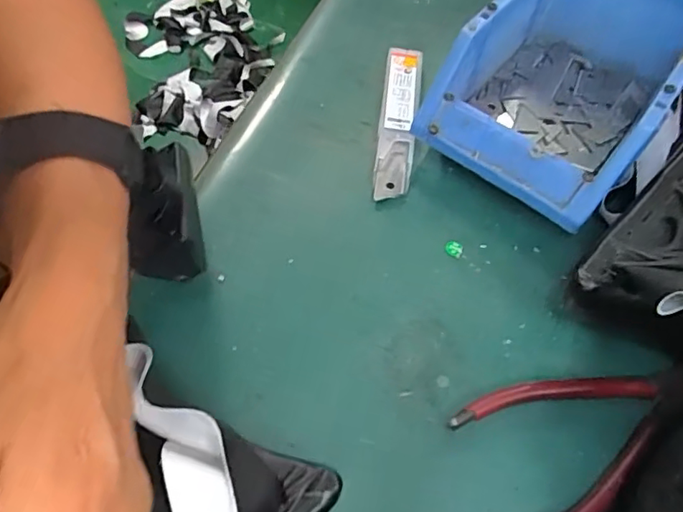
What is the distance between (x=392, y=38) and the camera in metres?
0.44

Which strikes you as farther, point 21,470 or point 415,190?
point 415,190

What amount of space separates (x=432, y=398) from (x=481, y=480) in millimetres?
44

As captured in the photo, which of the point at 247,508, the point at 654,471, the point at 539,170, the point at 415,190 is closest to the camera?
the point at 247,508

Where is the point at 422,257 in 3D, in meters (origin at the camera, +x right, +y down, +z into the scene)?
(0.048, 0.000, 0.340)

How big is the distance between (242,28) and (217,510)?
1389 millimetres

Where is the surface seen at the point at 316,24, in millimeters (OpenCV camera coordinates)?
(-19, -178, 428)

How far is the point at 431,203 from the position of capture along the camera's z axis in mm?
361

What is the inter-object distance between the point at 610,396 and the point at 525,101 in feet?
0.67

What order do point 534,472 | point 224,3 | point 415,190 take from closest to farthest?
1. point 534,472
2. point 415,190
3. point 224,3

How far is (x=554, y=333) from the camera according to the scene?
31.8cm

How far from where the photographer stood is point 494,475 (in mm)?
280

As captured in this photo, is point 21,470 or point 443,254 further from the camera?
point 443,254

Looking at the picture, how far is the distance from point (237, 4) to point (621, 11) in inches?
48.92

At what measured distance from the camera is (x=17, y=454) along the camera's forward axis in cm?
15.4

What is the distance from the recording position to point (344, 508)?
266mm

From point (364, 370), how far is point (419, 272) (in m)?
0.07

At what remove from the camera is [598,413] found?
300mm

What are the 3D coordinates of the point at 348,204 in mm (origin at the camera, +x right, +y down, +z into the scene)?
(4, -33, 353)

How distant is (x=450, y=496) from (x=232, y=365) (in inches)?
4.84

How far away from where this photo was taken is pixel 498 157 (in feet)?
1.09

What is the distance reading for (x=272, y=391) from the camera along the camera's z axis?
0.29m

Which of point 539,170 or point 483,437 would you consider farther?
point 539,170
